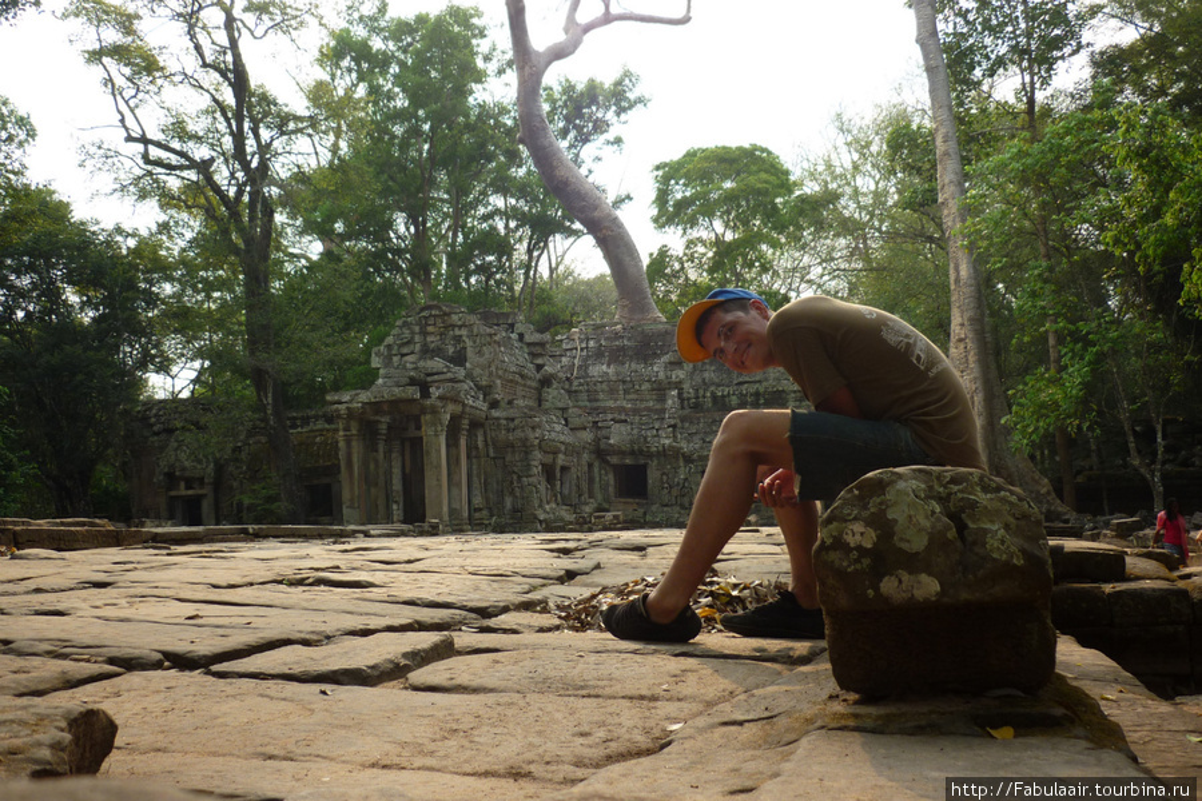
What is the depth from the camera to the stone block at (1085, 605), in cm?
343.8
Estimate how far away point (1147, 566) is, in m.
4.211
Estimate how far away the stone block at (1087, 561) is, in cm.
372.5
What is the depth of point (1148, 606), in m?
3.389
